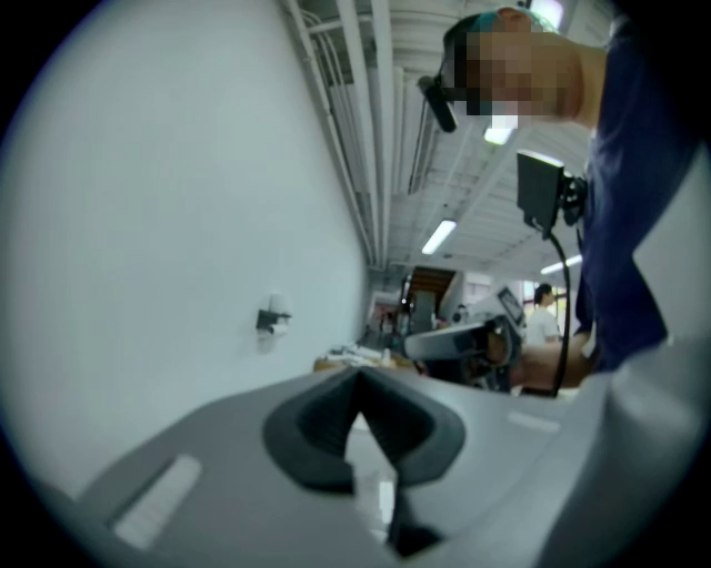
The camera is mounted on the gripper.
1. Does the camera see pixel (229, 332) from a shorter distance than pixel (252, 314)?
Yes
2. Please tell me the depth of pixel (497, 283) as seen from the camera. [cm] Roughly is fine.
334 centimetres
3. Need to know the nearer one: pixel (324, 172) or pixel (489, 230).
Pixel (324, 172)
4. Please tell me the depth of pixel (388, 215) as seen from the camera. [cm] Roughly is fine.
214 centimetres
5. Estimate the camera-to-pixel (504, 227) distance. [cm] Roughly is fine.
217 centimetres
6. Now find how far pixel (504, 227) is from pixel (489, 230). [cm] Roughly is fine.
27 centimetres
